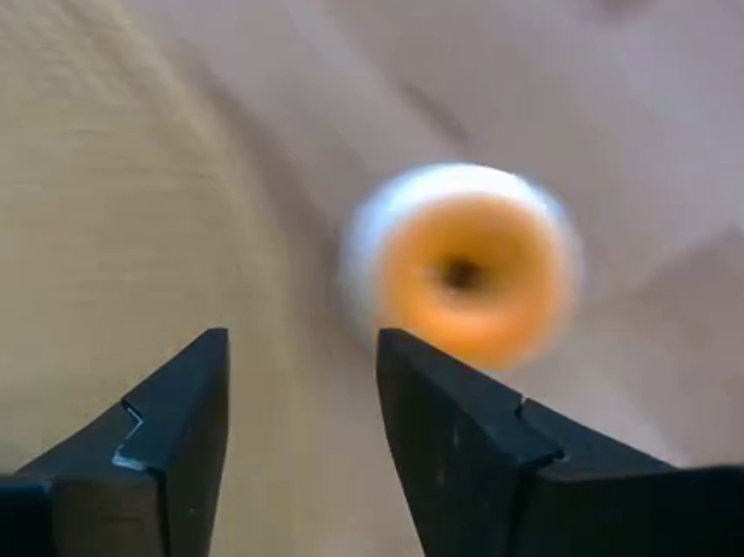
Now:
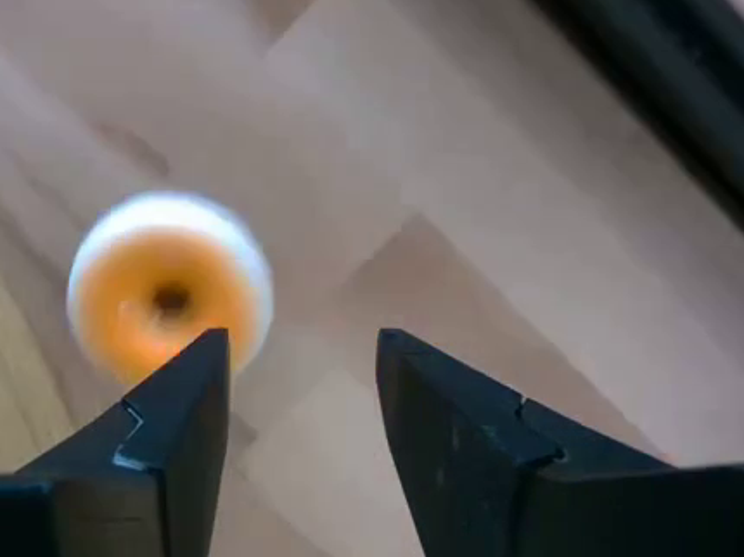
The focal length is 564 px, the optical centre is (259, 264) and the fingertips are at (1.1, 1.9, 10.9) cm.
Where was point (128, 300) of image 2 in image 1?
[429, 267]
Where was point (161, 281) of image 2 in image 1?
[468, 251]
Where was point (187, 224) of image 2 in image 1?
[506, 195]
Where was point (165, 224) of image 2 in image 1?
[484, 192]
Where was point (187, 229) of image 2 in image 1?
[506, 200]
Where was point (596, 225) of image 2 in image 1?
out of view
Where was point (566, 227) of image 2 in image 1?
out of view
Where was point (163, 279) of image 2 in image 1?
[470, 249]
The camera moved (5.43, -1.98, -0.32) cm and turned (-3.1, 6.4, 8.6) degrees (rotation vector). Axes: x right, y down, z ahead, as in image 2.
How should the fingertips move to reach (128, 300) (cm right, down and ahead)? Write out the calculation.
In image 1: (429, 267)
Lens distortion: small
Without the rotation = (429, 267) rotated by (3.1, -6.4, -8.6) degrees = (359, 217)
Shift in x = 359 − 128 = 231 px
Pixels from centre = 359 − 259 = 100 px
Depth = (focal length × move right − pixels from centre × move ahead) / shift = (564 × 5.43 − 100 × (-0.32)) / 231 = (3062.52 − (-32)) / 231 = 3094.52 / 231 = 13.4 cm
Right of the camera = (x − centre x) × depth / focal length = (128 − 259) × 13.4 / 564 = -3.1 cm
Down from the camera = (y − centre y) × depth / focal length = (300 − 264) × 13.4 / 564 = 0.9 cm
Offset = (right, down, depth) − fingertips = (-3.1, 0.9, 13.4) − (1.1, 1.9, 10.9) = (-4.2, -1.0, 2.5) cm
Is that point where the fingertips would close? no
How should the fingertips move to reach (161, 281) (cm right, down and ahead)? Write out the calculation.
In image 1: (468, 251)
Lens distortion: small
Without the rotation = (468, 251) rotated by (3.1, -6.4, -8.6) degrees = (393, 196)
Shift in x = 393 − 161 = 232 px
Pixels from centre = 393 − 259 = 134 px
Depth = (focal length × move right − pixels from centre × move ahead) / shift = (564 × 5.43 − 134 × (-0.32)) / 232 = (3062.52 − (-42.88)) / 232 = 3105.4 / 232 = 13.4 cm
Right of the camera = (x − centre x) × depth / focal length = (161 − 259) × 13.4 / 564 = -2.3 cm
Down from the camera = (y − centre y) × depth / focal length = (281 − 264) × 13.4 / 564 = 0.4 cm
Offset = (right, down, depth) − fingertips = (-2.3, 0.4, 13.4) − (1.1, 1.9, 10.9) = (-3.4, -1.5, 2.5) cm
Is that point where the fingertips would close? no
